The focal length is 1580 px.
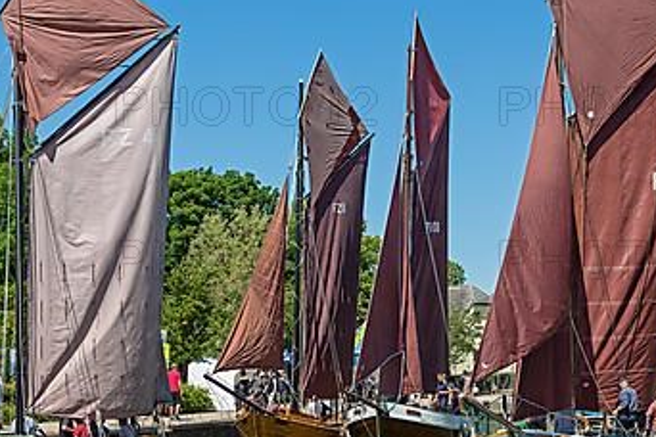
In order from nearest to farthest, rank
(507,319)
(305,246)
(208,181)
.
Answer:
(507,319) → (305,246) → (208,181)

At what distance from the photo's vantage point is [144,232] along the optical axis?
31526mm

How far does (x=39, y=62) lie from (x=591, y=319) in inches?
482

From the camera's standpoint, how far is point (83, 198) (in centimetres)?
3109

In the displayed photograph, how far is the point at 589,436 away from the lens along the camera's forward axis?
96.6 ft

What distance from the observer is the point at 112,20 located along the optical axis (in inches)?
1286

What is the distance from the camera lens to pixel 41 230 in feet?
102

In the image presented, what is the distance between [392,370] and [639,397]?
39.2 ft

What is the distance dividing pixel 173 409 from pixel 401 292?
25.0ft

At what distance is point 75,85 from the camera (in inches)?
1267

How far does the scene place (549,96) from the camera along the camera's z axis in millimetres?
29676

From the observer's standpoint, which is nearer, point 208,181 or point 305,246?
point 305,246

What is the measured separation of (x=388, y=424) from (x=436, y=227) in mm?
6792

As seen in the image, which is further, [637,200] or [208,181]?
[208,181]

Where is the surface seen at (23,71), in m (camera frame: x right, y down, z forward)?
(-6.20, -2.99, 32.00)

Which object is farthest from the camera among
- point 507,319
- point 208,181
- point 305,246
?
point 208,181

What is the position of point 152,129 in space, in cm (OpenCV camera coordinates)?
(-356, -181, 3190)

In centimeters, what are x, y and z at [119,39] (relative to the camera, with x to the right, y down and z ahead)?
(-432, -372, 3263)

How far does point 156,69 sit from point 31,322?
581cm

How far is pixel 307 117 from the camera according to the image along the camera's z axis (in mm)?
44328

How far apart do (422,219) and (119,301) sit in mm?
13513

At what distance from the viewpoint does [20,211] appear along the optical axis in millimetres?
30754
